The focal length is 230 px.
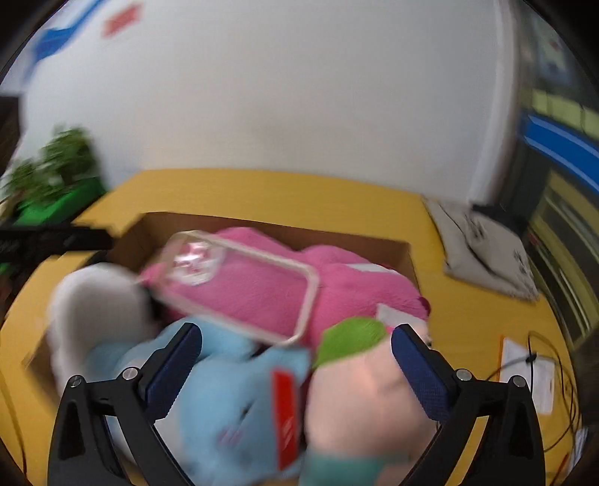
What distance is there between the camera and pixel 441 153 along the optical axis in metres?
0.59

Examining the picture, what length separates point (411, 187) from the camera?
699 mm

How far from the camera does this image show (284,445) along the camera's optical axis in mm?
121

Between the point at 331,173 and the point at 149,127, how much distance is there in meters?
0.72

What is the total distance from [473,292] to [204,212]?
2.034 ft

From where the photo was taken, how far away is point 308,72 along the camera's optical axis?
504 mm

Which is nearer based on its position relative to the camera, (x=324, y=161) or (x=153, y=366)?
(x=153, y=366)

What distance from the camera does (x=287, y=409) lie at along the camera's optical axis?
0.14 meters

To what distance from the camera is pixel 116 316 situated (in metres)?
0.17

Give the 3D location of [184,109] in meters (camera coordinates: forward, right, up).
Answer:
(0.605, -0.387, 0.511)

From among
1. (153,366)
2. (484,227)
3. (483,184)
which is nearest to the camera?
(153,366)

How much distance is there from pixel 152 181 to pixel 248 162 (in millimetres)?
368

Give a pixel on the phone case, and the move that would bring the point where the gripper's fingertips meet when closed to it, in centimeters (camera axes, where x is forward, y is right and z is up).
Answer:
(240,284), offset (8.1, -5.3, 1.2)

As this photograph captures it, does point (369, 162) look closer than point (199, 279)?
No

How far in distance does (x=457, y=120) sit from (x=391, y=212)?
417mm

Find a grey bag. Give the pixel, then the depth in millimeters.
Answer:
(487, 258), 384 millimeters

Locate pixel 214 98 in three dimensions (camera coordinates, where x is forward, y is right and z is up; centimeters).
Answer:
(57.9, -26.4, 51.4)

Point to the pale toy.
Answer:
[359,389]

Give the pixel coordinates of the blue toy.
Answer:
[232,404]

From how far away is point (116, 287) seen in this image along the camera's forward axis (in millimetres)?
182

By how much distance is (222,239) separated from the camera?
0.783 feet
